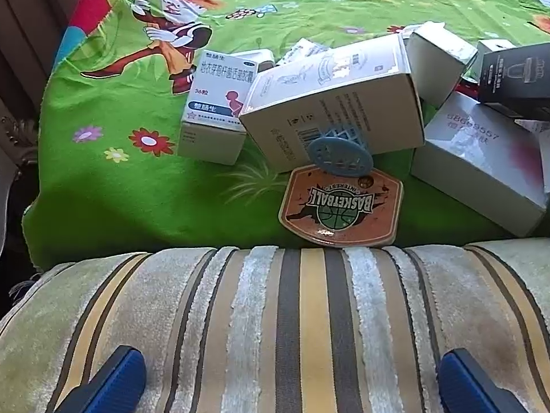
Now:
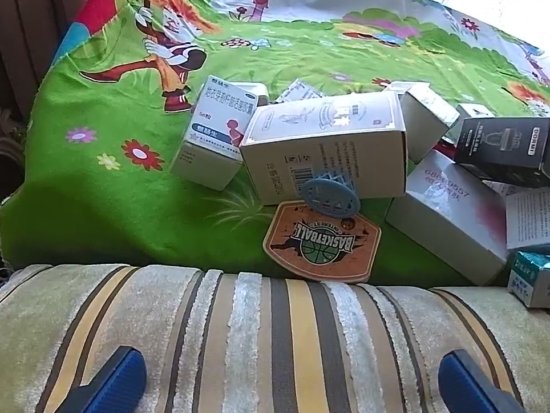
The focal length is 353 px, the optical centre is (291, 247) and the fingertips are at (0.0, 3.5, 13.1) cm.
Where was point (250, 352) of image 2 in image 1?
[252, 335]
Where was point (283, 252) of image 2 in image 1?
[299, 221]
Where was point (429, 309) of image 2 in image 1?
[458, 272]
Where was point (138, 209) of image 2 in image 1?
[150, 197]
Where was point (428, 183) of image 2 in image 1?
[452, 129]
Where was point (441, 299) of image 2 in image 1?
[475, 256]
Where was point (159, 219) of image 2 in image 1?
[172, 204]
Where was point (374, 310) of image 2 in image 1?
[395, 279]
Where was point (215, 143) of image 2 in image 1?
[215, 118]
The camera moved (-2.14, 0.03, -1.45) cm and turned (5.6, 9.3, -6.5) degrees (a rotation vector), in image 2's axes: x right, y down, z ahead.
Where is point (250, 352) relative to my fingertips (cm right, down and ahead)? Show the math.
Same point in image 1: (252, 335)
Lens distortion: small
Corrected for the turn = (252, 335) rotated by (-5.6, -9.3, 6.5) degrees = (178, 368)
Shift in x = 178 − 250 = -72 px
Pixels from centre = 178 − 291 = -113 px
Depth = (focal length × move right − pixels from centre × move ahead) ÷ shift = (353 × (-2.14) − (-113) × (-1.45)) ÷ (-72) = (-755.42 − 163.85) ÷ (-72) = -919.27 ÷ (-72) = 12.8 cm
Right of the camera = (x − centre x) × depth ÷ focal length = (250 − 291) × 12.8 ÷ 353 = -1.5 cm
Down from the camera = (y − centre y) × depth ÷ focal length = (352 − 247) × 12.8 ÷ 353 = 3.8 cm
From the fingertips = (right, down, depth) − fingertips = (-1.5, 3.8, 12.8) − (0.0, 3.5, 13.1) = (-1.5, 0.3, -0.3) cm
Between the fingers? yes
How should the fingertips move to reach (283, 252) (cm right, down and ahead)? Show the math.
Same point in image 1: (299, 221)
Lens distortion: small
Corrected for the turn = (299, 221) rotated by (-5.6, -9.3, 6.5) degrees = (242, 253)
Shift in x = 242 − 283 = -41 px
Pixels from centre = 242 − 291 = -49 px
Depth = (focal length × move right − pixels from centre × move ahead) ÷ shift = (353 × (-2.14) − (-49) × (-1.45)) ÷ (-41) = (-755.42 − 71.05) ÷ (-41) = -826.47 ÷ (-41) = 20.2 cm
Right of the camera = (x − centre x) × depth ÷ focal length = (283 − 291) × 20.2 ÷ 353 = -0.5 cm
Down from the camera = (y − centre y) × depth ÷ focal length = (252 − 247) × 20.2 ÷ 353 = 0.3 cm
From the fingertips = (right, down, depth) − fingertips = (-0.5, 0.3, 20.2) − (0.0, 3.5, 13.1) = (-0.5, -3.2, 7.1) cm
Between the fingers? no
